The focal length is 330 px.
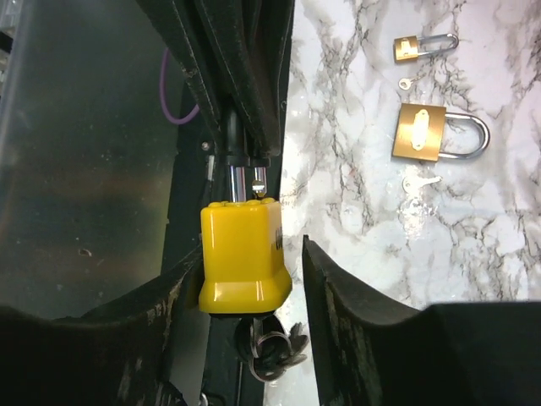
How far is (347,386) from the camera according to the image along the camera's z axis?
0.067m

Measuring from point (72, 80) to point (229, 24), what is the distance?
23.72 inches

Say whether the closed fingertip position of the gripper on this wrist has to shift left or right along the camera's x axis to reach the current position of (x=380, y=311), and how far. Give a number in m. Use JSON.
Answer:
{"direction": "right", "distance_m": 0.029}

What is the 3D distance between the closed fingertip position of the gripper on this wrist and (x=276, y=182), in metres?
0.292

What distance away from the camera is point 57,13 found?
607 mm

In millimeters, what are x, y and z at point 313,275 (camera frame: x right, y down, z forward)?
(14, 24, 115)

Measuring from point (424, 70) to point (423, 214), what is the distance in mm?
181

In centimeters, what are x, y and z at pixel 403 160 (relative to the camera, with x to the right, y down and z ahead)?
(15.7, -5.3, 39.8)

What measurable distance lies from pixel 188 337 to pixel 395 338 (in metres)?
0.073

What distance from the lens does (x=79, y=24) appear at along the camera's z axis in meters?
0.585

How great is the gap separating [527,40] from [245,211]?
0.458 metres

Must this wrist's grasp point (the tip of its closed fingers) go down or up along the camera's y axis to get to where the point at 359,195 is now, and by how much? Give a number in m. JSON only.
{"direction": "up", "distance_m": 0.031}

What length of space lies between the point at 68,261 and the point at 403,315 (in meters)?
0.554

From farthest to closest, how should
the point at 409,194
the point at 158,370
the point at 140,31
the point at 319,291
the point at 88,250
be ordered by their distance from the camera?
the point at 140,31 → the point at 88,250 → the point at 409,194 → the point at 319,291 → the point at 158,370

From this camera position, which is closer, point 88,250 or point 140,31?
point 88,250

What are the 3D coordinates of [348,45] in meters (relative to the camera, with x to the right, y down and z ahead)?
(0.102, -0.214, 0.442)

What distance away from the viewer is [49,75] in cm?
58.4

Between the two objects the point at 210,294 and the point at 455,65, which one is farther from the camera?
the point at 455,65

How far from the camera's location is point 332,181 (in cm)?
41.7

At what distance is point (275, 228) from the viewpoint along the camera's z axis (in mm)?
110

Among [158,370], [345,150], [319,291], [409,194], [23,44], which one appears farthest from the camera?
[23,44]

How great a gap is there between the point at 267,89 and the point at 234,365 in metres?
0.382

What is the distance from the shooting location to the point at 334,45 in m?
0.448

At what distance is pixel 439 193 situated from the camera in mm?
381

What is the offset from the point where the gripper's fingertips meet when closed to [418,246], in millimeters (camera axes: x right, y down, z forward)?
(173, 28, 228)

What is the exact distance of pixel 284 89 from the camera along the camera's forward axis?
1.502ft

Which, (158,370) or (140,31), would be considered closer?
(158,370)
